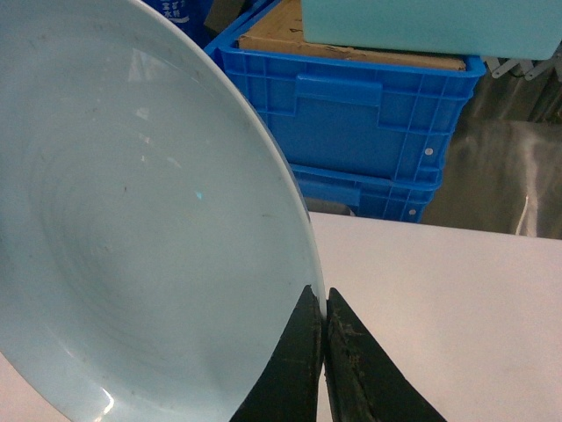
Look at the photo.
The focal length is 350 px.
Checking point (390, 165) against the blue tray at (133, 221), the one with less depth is the blue tray at (133, 221).
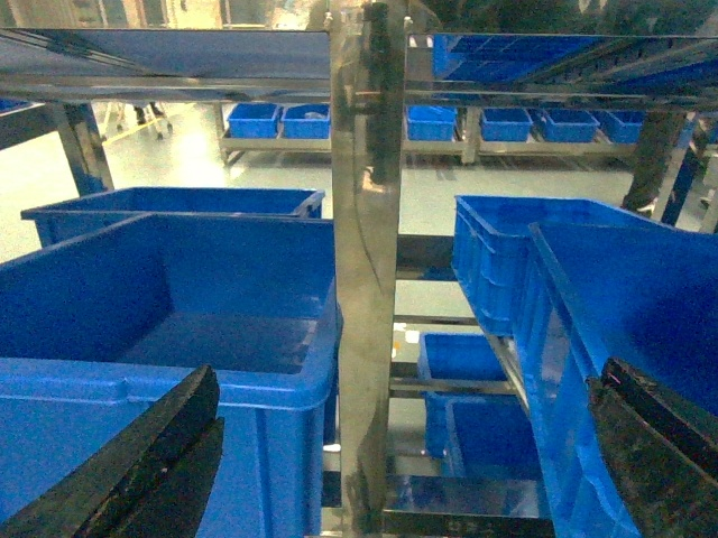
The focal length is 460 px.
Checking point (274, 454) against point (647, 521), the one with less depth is point (647, 521).
